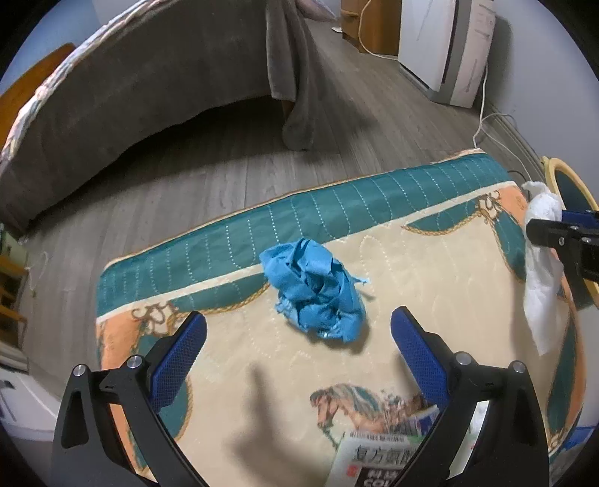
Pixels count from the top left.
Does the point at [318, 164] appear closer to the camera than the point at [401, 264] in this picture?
No.
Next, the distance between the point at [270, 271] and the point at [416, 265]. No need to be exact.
11 cm.
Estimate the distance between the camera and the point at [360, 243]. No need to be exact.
17 cm.
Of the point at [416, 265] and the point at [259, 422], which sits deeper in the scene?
The point at [416, 265].
